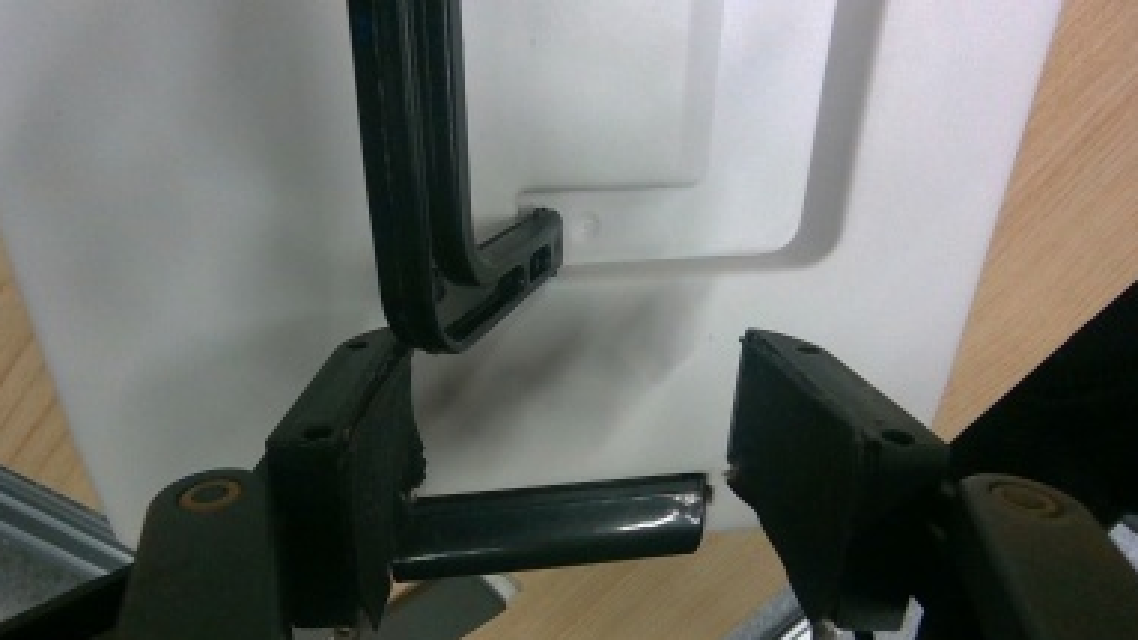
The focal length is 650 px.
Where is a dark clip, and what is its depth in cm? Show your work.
Position in the image: (555, 525)
Edge pixels: (549, 485), (557, 565)
Size in pixels = sqrt((557 - 549)^2 + (565 - 485)^2) = 80 px
Real size: about 1.7 cm
Distance = focal length * real size / size in pixels = 650 * 1.7 / 80 = 13.8 cm
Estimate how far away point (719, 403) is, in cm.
13.3
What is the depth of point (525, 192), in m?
0.11
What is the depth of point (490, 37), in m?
0.10
